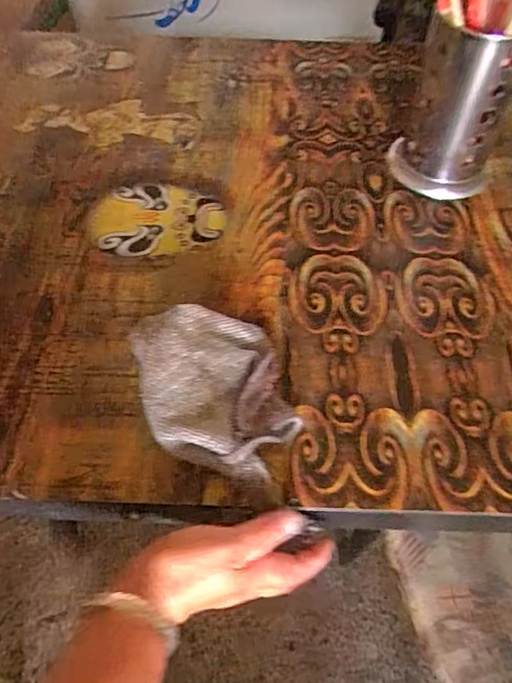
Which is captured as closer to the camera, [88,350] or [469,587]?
[88,350]

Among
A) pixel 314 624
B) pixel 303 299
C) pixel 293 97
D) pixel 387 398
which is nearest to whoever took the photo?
pixel 387 398

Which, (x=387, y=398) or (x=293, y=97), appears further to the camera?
(x=293, y=97)

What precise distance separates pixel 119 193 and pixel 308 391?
12.49 inches

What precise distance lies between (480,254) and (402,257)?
8.1 cm

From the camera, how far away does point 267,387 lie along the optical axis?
1.368ft

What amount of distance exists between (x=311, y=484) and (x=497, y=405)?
17.2 centimetres

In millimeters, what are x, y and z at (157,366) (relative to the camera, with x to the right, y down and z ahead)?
(-74, 19, 396)

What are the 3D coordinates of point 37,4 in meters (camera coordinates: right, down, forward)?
(-0.757, -1.170, 1.827)

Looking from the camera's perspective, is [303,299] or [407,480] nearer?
[407,480]

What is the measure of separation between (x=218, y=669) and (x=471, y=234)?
0.877 metres

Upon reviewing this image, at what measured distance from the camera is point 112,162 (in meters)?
0.633

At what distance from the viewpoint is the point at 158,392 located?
1.280 ft

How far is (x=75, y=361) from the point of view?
0.452m

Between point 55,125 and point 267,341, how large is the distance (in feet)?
1.431

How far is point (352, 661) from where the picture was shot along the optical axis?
0.947m

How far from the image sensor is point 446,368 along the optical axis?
447mm

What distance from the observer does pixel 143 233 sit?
0.540 metres

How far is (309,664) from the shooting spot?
95.2 centimetres

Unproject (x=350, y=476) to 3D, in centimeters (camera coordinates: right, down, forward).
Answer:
(7.1, 10.2, 39.0)

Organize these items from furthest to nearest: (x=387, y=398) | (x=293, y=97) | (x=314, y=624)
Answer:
1. (x=314, y=624)
2. (x=293, y=97)
3. (x=387, y=398)

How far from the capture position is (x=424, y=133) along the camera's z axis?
1.943 ft

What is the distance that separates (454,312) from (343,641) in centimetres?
75.9
